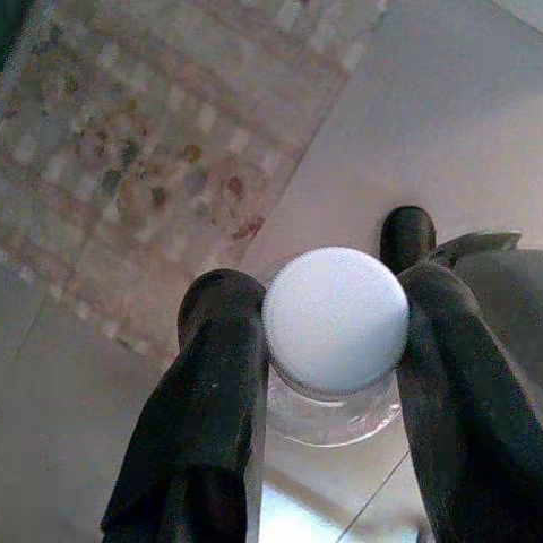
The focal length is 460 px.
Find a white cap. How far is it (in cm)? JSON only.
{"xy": [334, 306], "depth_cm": 8.5}
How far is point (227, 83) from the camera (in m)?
0.603
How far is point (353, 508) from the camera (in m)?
0.706
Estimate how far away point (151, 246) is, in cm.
66.4
